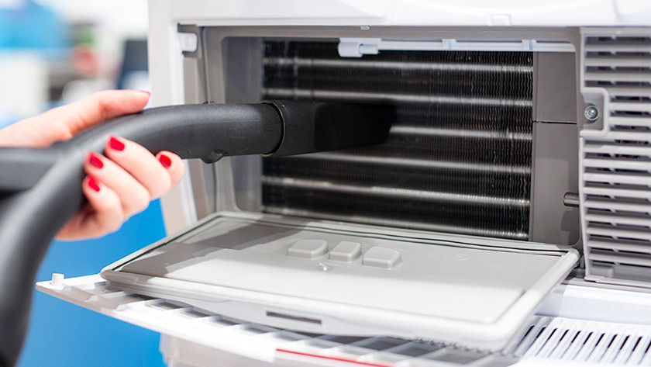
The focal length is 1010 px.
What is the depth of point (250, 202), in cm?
91.1
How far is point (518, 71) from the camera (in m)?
0.787
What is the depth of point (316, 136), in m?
0.788
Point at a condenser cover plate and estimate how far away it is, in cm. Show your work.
Location: (349, 278)
Opposite edges: (109, 267), (551, 286)
Size in the image = √((551 - 109)² + (286 - 267)²) = 442 px
Physical size ≈ 31.0 cm
Depth = focal length · physical size / size in the image = 1010 · 31.0 / 442 = 70.8 cm
